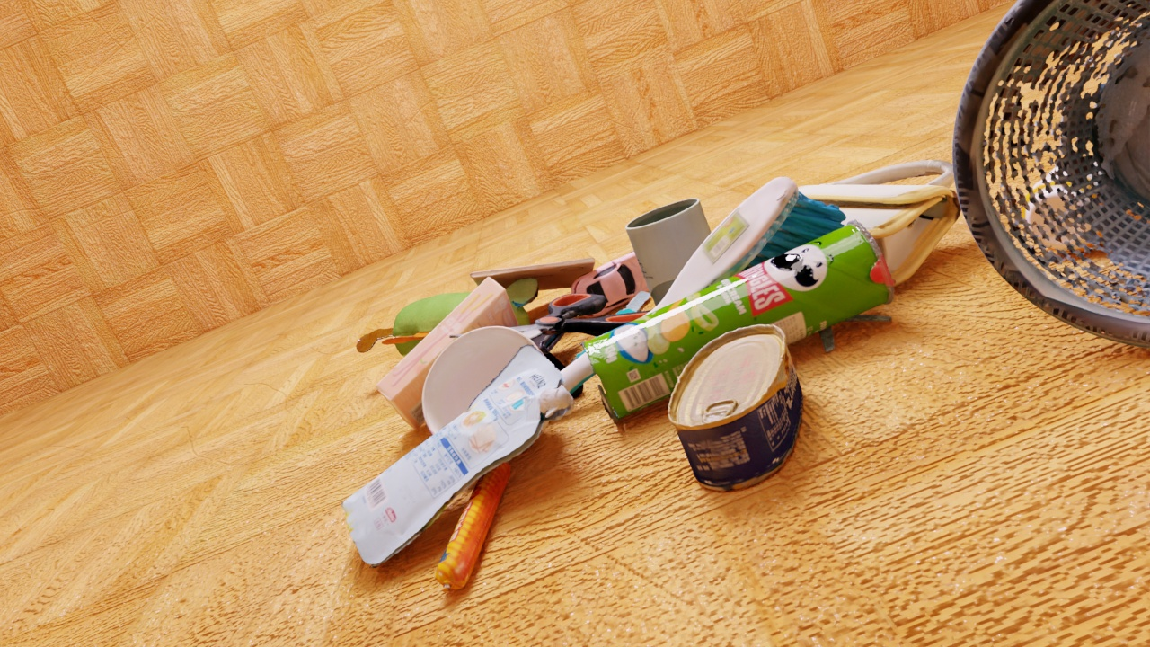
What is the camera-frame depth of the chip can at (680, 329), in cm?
64.7
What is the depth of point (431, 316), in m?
0.991
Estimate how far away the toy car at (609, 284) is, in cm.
98.9
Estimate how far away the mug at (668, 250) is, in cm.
87.6
